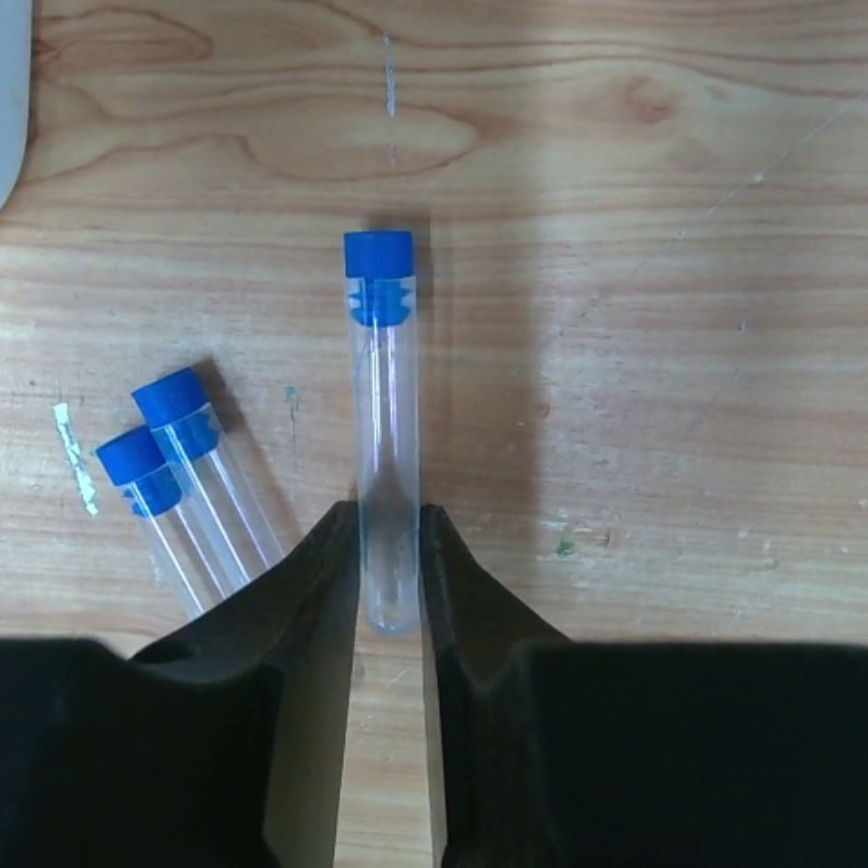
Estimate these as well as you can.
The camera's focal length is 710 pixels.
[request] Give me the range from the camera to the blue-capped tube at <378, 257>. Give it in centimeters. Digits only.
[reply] 12.6
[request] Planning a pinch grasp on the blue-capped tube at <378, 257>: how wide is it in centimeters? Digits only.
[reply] 1.2
